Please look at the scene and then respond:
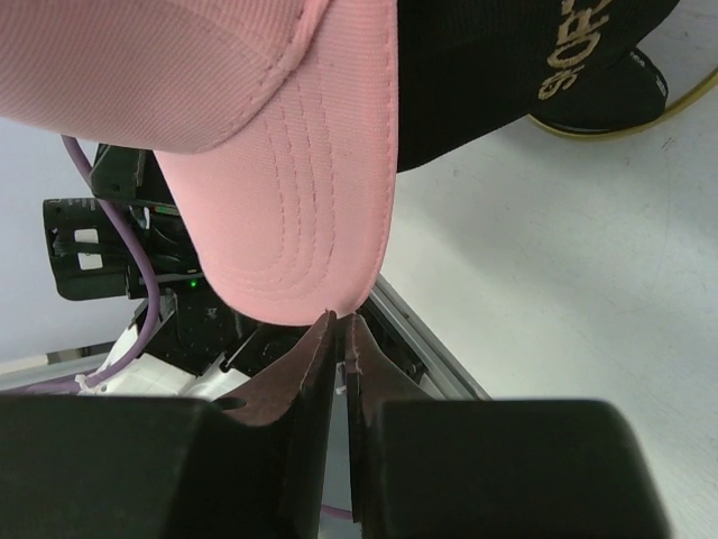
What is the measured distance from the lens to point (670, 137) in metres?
0.20

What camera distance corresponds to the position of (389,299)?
16.98 inches

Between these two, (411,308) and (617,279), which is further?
(411,308)

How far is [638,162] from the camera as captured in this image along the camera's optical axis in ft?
0.70

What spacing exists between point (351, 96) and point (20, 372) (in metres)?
0.76

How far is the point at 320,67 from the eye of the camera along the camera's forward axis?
0.11 metres

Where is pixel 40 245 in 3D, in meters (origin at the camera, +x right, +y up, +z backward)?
(-0.424, 0.041, -0.578)

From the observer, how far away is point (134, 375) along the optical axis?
0.34 meters

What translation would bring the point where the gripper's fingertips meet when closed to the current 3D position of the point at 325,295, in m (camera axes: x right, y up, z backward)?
(-0.005, 0.010, -0.005)

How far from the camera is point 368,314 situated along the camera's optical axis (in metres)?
0.45

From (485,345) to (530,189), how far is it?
0.12 m

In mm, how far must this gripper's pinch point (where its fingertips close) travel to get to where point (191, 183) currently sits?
72

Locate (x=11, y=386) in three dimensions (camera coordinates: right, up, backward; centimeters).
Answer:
(-50.9, -16.2, -63.6)

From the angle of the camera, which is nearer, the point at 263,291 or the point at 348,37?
the point at 348,37

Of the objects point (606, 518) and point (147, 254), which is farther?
point (147, 254)

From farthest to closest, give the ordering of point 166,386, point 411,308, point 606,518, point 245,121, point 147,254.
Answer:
point 411,308, point 166,386, point 147,254, point 245,121, point 606,518

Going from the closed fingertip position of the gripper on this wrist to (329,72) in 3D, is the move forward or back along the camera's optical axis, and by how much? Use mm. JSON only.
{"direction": "back", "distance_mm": 44}

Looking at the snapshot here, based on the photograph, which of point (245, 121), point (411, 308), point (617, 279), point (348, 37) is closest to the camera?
point (348, 37)

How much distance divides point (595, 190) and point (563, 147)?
0.03 meters

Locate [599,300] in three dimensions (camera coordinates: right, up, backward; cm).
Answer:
(13.3, -1.3, -24.2)

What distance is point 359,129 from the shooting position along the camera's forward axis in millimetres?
113

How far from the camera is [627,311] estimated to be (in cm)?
22.9

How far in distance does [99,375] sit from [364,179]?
0.33m

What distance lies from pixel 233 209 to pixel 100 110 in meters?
0.05

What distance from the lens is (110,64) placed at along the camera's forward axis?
0.10 meters

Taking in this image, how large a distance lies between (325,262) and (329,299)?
0.01m

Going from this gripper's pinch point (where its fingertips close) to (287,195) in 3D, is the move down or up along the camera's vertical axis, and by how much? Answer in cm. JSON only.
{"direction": "up", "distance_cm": 4.2}
